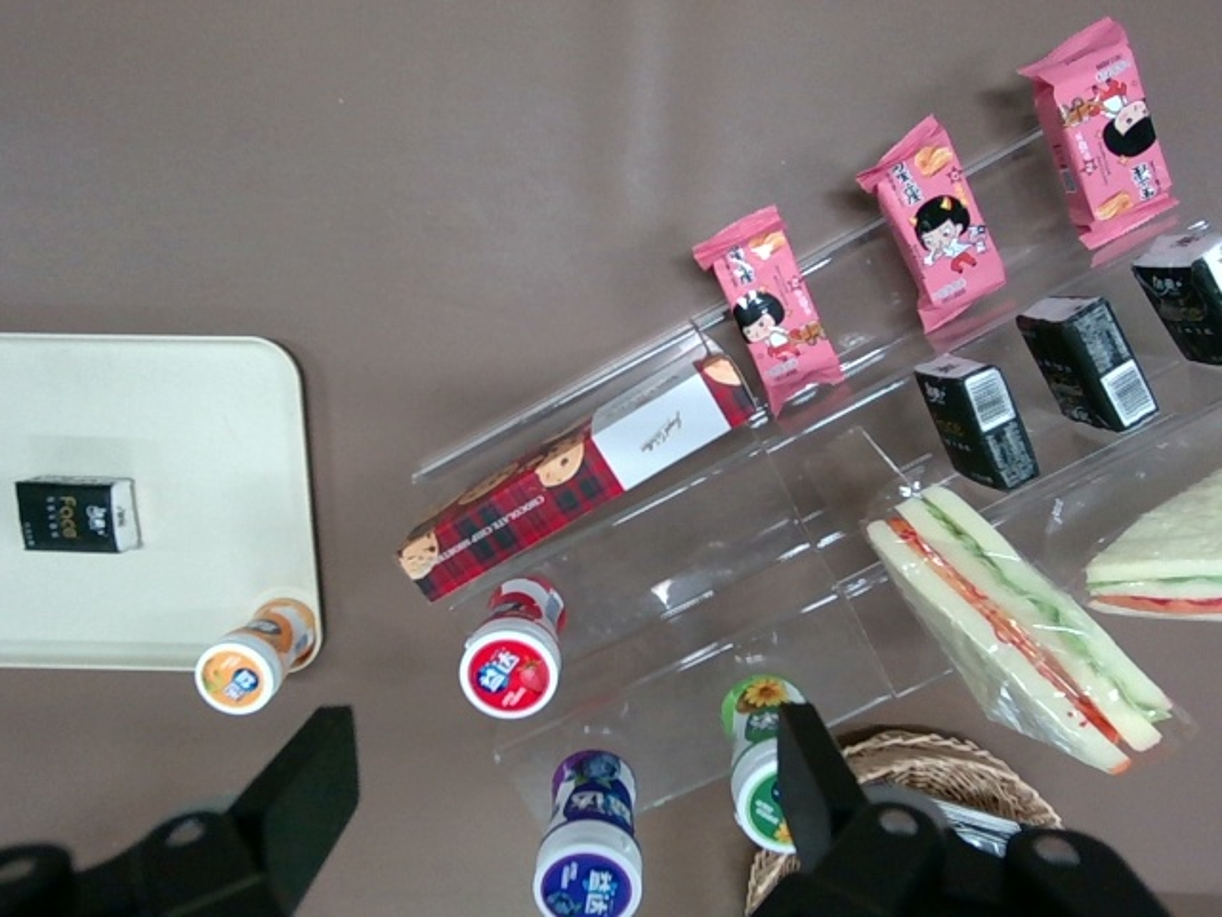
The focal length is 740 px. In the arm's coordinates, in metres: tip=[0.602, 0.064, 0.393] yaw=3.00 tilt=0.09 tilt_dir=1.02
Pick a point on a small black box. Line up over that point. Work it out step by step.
Small black box: pixel (969, 402)
Where the gripper would land: (622, 447)
Offset right in the image ≈ 0.188 m
Offset up in the image ≈ 0.028 m
Image right, in the arm's axes = (cos(yaw), sin(yaw)) = (cos(3.00), sin(3.00)) = (-0.990, 0.141)
Image up, in the arm's axes = (-sin(yaw), cos(yaw)) = (-0.141, -0.990)
Move = offset right * image right + offset up * image up = 0.188 * (-0.990, 0.141) + 0.028 * (-0.141, -0.990) = (-0.190, -0.001) m
New position = tip + move = (0.602, 0.064) + (-0.190, -0.001) = (0.412, 0.063) m
Distance to move = sqrt((-0.190)^2 + (-0.001)^2) = 0.190 m
Lined up before the move (within 0.02 m)? 0.190 >= 0.02, so no
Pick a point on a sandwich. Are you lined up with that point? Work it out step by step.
Sandwich: pixel (1045, 669)
Where the gripper would land: (622, 447)
Offset right in the image ≈ 0.197 m
Offset up in the image ≈ -0.086 m
Image right, in the arm's axes = (cos(yaw), sin(yaw)) = (cos(3.00), sin(3.00)) = (-0.990, 0.141)
Image up, in the arm's axes = (-sin(yaw), cos(yaw)) = (-0.141, -0.990)
Move = offset right * image right + offset up * image up = 0.197 * (-0.990, 0.141) + (-0.086) * (-0.141, -0.990) = (-0.183, 0.113) m
New position = tip + move = (0.602, 0.064) + (-0.183, 0.113) = (0.419, 0.177) m
Distance to move = sqrt((-0.183)^2 + 0.113^2) = 0.215 m
Lined up (within 0.02 m)? 0.215 >= 0.02, so no
